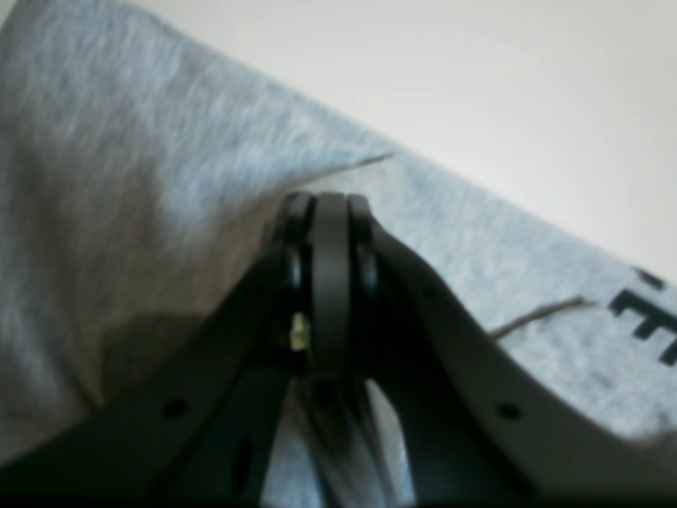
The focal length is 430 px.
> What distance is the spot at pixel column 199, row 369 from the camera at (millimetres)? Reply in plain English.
From the lens, the spot at pixel column 199, row 369 is about 66 mm away.
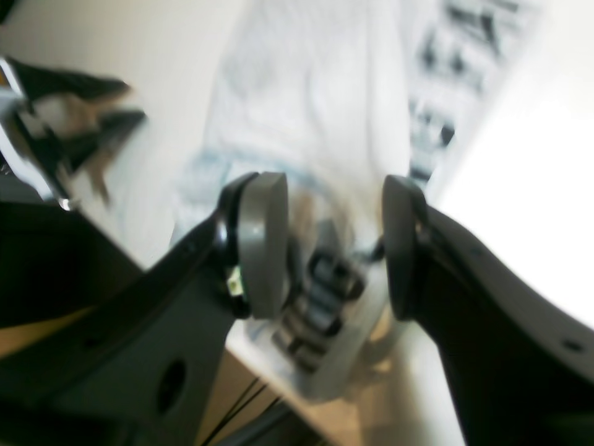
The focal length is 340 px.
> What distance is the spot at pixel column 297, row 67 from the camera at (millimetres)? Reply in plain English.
From the lens, the spot at pixel column 297, row 67 is about 270 mm away.
